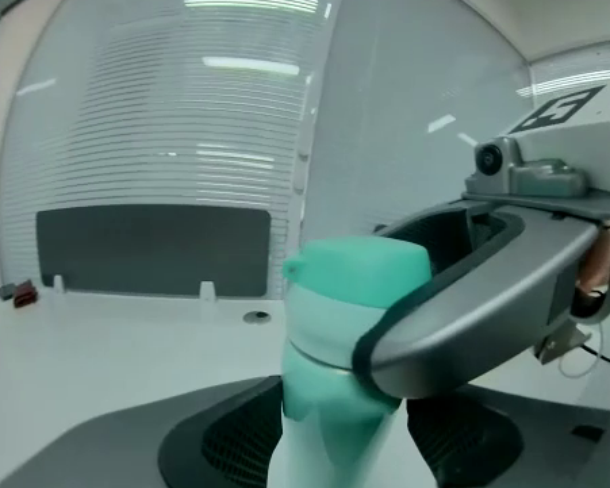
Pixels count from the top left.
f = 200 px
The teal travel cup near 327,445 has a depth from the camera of 0.046 meters.
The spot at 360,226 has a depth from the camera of 0.632 meters.
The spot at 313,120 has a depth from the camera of 0.571 meters.
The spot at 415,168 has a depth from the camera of 0.637 meters.
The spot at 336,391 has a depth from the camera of 0.056 meters.
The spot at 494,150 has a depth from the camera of 0.094 meters.
